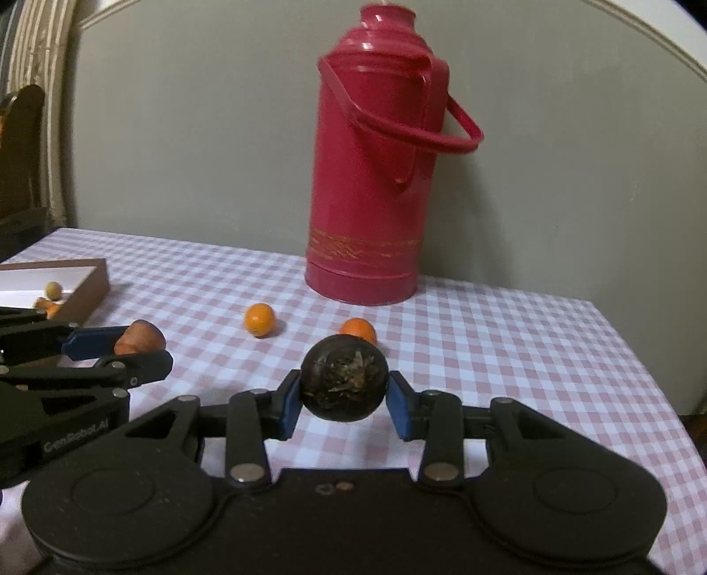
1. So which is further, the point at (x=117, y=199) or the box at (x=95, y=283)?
I'd go with the point at (x=117, y=199).
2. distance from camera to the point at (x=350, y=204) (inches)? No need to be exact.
The camera is 14 in from the point at (x=350, y=204).
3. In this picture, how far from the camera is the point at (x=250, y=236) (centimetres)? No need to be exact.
Close to 55 cm.
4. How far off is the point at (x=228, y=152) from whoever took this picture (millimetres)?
494 mm, roughly.
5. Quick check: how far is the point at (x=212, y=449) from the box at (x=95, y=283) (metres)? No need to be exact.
Around 0.28 m, point to point.
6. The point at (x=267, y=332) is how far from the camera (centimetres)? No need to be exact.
31 cm, roughly.
